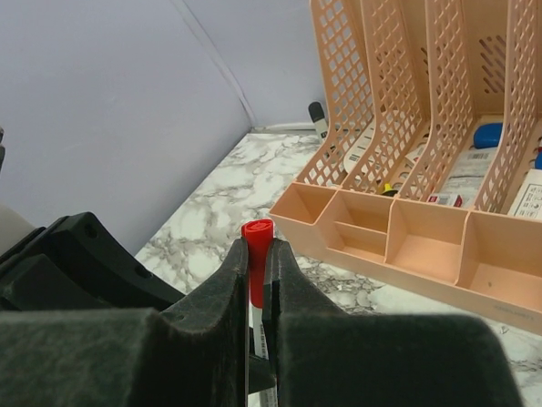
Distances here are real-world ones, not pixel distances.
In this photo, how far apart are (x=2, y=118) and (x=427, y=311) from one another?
2.278 ft

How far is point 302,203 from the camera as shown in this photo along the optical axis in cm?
52.8

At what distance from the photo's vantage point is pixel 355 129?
0.603 m

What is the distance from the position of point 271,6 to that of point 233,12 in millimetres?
99

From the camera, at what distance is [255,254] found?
0.132 meters

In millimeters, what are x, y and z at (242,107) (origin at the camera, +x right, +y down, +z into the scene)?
(-71, -243, 914)

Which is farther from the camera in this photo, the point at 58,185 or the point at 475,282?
the point at 58,185

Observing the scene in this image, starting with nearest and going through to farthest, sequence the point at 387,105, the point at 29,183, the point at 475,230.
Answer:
the point at 475,230
the point at 387,105
the point at 29,183

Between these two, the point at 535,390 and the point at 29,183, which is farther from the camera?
the point at 29,183

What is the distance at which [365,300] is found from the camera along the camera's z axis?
0.433m

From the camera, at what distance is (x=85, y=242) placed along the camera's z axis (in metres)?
0.170

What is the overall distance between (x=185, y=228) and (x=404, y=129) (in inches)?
17.85

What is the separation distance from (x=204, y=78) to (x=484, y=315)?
722mm

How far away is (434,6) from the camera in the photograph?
39.4cm

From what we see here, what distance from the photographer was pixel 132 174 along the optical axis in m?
0.751

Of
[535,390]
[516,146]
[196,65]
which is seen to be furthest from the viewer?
[196,65]

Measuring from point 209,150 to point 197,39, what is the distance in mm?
250

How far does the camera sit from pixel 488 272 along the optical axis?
0.382 metres

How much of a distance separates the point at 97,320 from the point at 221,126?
0.878 meters

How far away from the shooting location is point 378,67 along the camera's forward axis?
1.570 feet

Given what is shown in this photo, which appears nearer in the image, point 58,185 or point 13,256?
point 13,256

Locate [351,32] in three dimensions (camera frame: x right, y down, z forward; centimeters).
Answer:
(12.5, -26.6, 55.0)

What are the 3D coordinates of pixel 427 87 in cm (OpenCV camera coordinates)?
(24.6, -18.2, 55.5)
